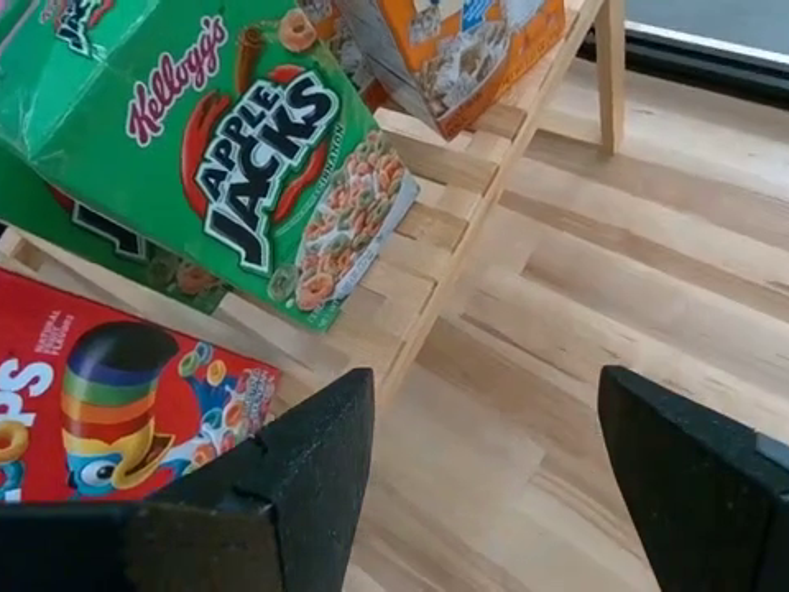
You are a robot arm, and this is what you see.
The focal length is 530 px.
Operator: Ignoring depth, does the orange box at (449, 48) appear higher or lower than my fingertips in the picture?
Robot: higher
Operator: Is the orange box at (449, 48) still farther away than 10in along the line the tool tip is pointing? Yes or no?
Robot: no
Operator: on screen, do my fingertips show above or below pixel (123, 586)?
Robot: above
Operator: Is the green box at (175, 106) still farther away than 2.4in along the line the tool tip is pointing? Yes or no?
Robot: no
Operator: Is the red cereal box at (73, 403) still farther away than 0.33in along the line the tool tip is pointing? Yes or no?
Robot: yes
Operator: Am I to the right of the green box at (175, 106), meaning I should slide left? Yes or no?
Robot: yes
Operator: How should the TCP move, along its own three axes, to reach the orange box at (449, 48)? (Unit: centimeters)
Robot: left 0.8cm / up 7.2cm / forward 11.3cm
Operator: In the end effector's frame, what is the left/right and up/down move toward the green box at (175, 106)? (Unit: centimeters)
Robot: left 7.5cm / up 5.4cm
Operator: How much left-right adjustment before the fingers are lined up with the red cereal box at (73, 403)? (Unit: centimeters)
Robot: left 10.5cm
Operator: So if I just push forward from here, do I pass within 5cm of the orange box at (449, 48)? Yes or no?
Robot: no
